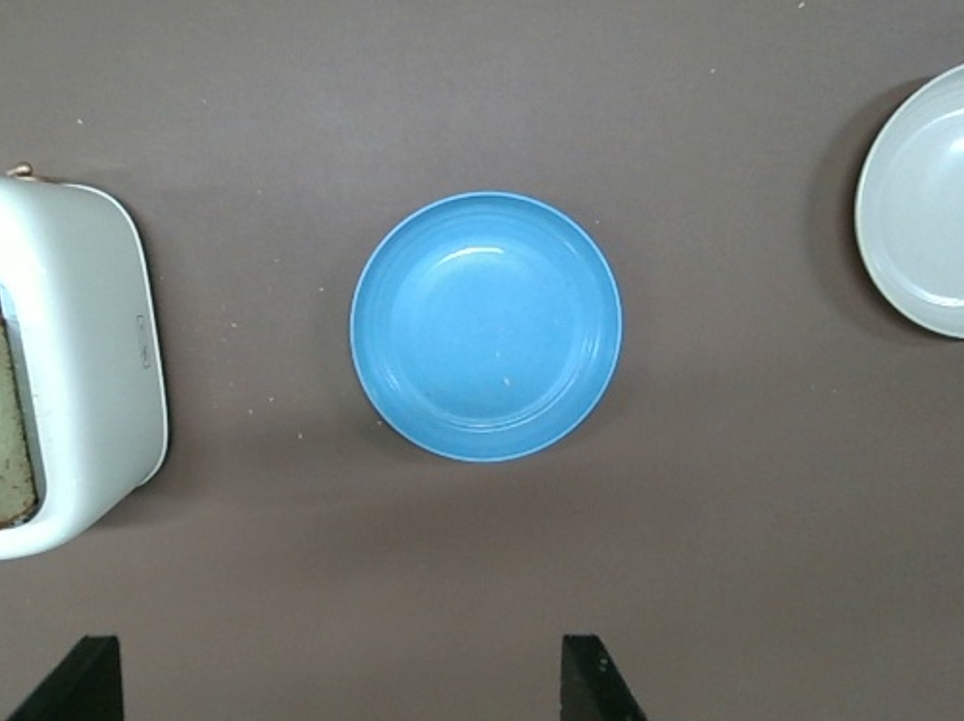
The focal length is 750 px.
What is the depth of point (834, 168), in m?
0.547
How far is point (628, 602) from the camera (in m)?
0.603
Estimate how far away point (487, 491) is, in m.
0.589
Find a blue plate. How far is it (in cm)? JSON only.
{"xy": [485, 312], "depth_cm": 56.1}
